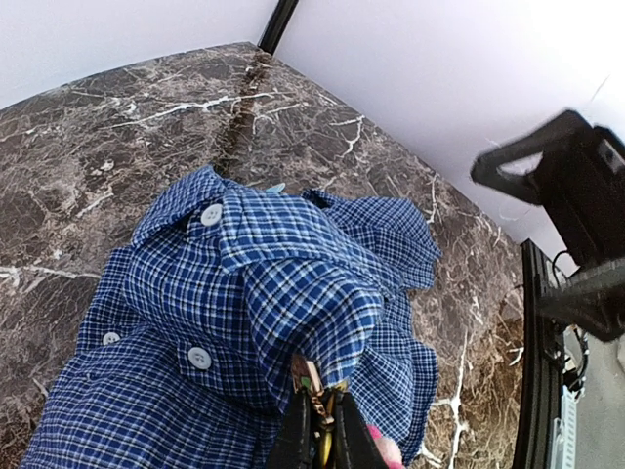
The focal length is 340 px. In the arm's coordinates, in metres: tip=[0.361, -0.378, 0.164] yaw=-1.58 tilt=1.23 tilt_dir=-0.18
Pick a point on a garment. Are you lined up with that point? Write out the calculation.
Garment: at (235, 278)
Where the gripper would land if lowered vertically: (316, 410)
Error right in the picture: about -0.027 m
Error up in the picture: about 0.053 m
Picture right, in the arm's axes = (cos(yaw), sin(yaw)) = (cos(-1.58), sin(-1.58)) = (-0.009, -1.000)
Picture up, in the arm's axes = (-sin(yaw), cos(yaw)) = (1.000, -0.009)
Move = error right * picture right + error up * picture up = -0.027 * (-0.009, -1.000) + 0.053 * (1.000, -0.009) = (0.053, 0.027) m
Target = tip + move = (0.361, -0.378) + (0.053, 0.027) = (0.414, -0.351) m
Length of the move = sqrt(0.053^2 + 0.027^2) = 0.059 m
Lined up (within 0.02 m)? 0.059 >= 0.02, so no
